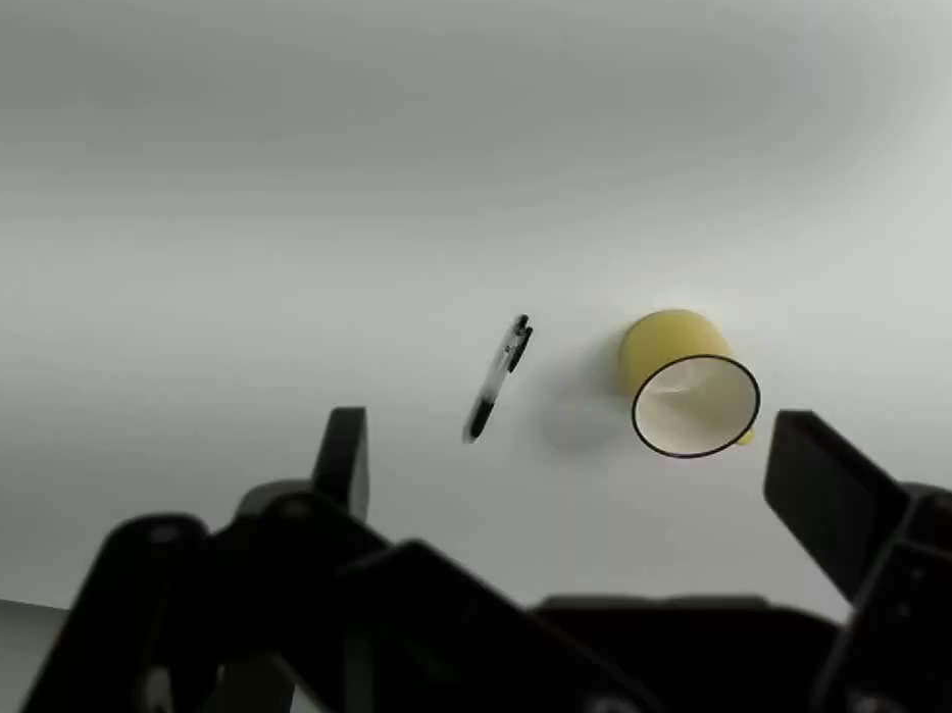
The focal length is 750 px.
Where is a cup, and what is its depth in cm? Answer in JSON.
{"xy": [694, 388], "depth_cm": 63.4}
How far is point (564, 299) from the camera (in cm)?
62.2
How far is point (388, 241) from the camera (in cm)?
60.0
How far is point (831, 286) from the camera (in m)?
0.61
